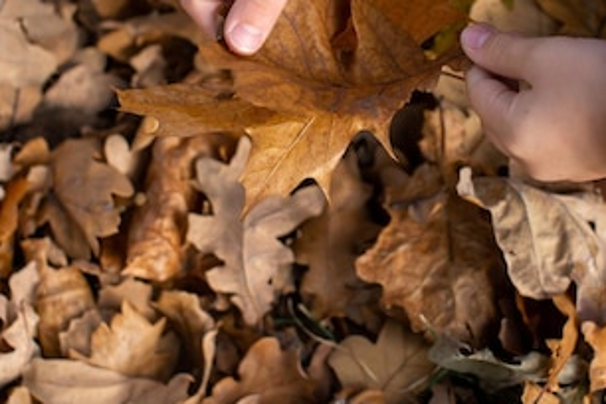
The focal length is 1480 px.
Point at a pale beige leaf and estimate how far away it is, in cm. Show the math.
Location: (248, 234)
Opposite edges: (240, 139), (262, 317)
Span in pixels = sqrt((262 - 240)**2 + (317 - 139)**2) = 179 px
True span ~ 8.4 cm
Depth = focal length * true span / span in pixels = 1480 * 8.4 / 179 = 69.5 cm
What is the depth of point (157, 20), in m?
0.718
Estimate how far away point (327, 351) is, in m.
0.682
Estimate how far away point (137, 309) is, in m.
0.683
